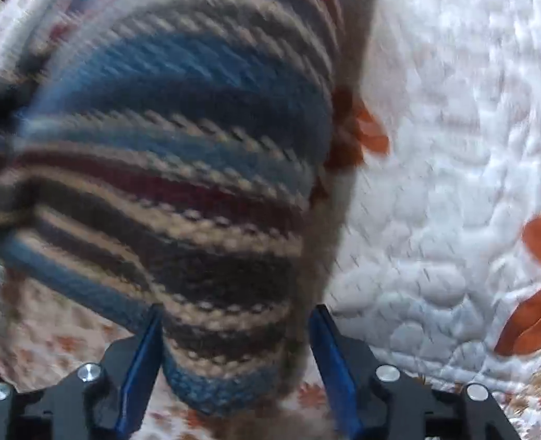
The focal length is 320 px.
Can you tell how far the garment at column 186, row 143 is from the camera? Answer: around 8.4 centimeters
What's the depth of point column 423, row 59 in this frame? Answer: around 14.3 centimeters
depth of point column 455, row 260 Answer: around 12.4 centimeters
